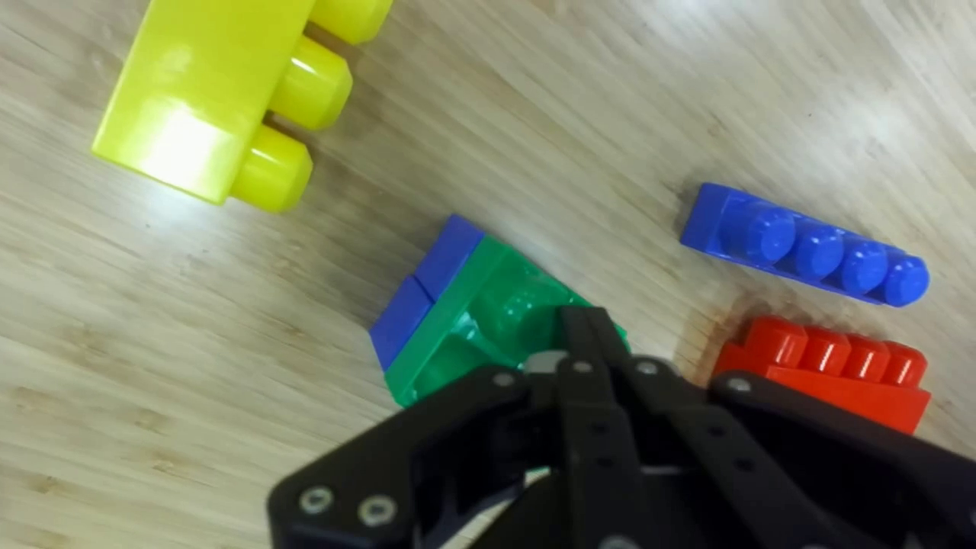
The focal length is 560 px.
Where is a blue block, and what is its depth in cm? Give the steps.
Position in the image: (747, 231)
Edge pixels: (798, 280), (817, 220)
Size in the image = √((817 − 798)² + (280 − 220)²) = 63 px
Actual size ≈ 2.8 cm
Depth = focal length × actual size ÷ size in the image = 560 × 2.8 ÷ 63 = 24.9 cm
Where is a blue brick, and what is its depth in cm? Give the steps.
Position in the image: (459, 239)
Edge pixels: (423, 288), (469, 223)
Size in the image = √((469 − 423)² + (288 − 223)²) = 80 px
Actual size ≈ 3.0 cm
Depth = focal length × actual size ÷ size in the image = 560 × 3.0 ÷ 80 = 21.0 cm
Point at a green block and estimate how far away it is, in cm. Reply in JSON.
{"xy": [489, 325], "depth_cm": 17.9}
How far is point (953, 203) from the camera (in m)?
0.325
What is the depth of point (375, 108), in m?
0.211
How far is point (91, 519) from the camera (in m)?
0.227
